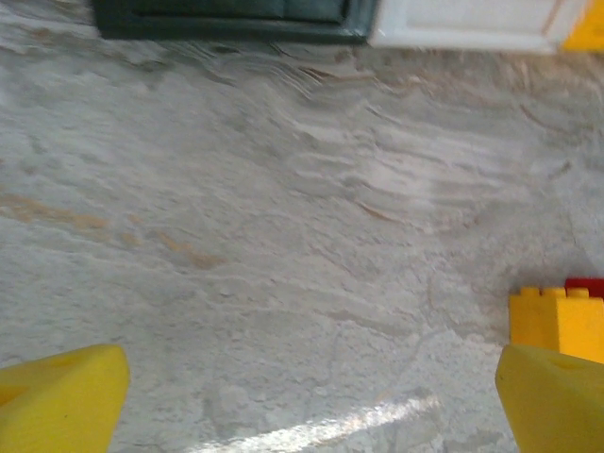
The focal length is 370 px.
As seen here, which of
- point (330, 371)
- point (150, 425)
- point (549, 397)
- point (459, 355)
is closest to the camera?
point (549, 397)

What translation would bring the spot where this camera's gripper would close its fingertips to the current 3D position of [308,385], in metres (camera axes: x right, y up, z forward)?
(-0.001, -0.041, 0.084)

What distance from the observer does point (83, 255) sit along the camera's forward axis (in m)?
0.16

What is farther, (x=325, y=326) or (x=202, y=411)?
(x=325, y=326)

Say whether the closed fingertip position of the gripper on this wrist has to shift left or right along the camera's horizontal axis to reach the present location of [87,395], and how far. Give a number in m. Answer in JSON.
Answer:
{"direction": "left", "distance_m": 0.048}

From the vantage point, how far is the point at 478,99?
0.23 metres

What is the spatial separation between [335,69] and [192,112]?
0.08 m

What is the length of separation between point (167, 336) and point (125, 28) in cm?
12.9

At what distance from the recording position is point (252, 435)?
0.17 metres

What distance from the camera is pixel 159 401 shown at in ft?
0.52

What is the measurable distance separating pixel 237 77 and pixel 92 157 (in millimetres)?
79

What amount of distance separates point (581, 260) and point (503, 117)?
104 millimetres

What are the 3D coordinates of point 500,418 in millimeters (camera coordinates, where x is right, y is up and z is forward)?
(107, -105, 202)

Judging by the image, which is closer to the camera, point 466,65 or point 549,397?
point 549,397

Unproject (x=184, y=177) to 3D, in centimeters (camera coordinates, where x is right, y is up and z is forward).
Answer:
(-5.8, 2.3, 17.5)

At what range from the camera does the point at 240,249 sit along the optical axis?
17.7 centimetres

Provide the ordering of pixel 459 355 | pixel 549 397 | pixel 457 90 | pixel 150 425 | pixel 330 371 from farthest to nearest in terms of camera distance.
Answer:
pixel 457 90
pixel 459 355
pixel 330 371
pixel 150 425
pixel 549 397

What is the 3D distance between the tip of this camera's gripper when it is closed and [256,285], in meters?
0.09

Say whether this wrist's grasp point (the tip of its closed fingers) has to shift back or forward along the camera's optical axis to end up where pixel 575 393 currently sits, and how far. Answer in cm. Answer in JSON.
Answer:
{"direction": "back", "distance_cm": 2.6}

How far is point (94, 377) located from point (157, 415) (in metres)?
0.09

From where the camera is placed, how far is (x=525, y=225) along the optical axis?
0.739 ft

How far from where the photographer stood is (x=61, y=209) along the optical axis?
0.16m

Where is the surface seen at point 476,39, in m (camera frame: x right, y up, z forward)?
(0.089, 0.099, 0.193)

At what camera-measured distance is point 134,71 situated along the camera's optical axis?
175mm

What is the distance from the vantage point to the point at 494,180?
22.4 centimetres

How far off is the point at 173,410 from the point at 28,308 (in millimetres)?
73

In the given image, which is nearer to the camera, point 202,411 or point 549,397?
point 549,397
